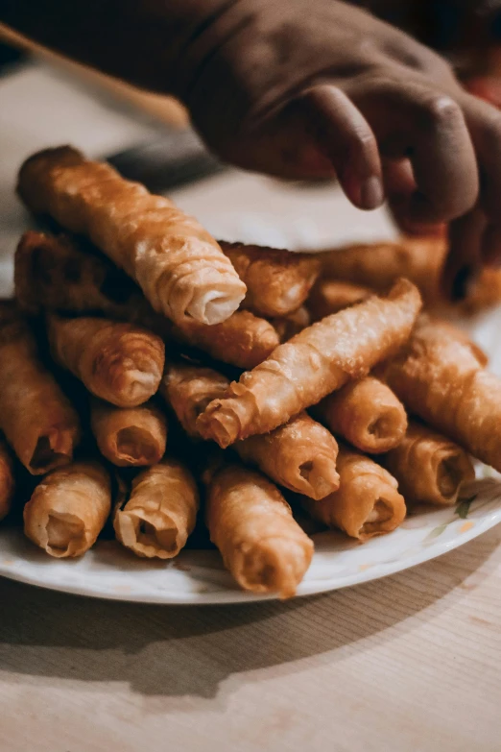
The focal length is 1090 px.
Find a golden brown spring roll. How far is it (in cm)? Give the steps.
Pixel: (124, 300)
Endpoints: (16, 259), (270, 351)
Apparent span = sqrt((270 - 16)^2 + (351 - 259)^2) = 270 px
Real span: about 10.0 cm
Distance from the camera = focal length * real span / apparent span = 1090 * 10.0 / 270 = 40.4 cm
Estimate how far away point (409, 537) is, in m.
0.36
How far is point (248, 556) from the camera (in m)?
0.34
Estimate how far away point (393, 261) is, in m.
0.50
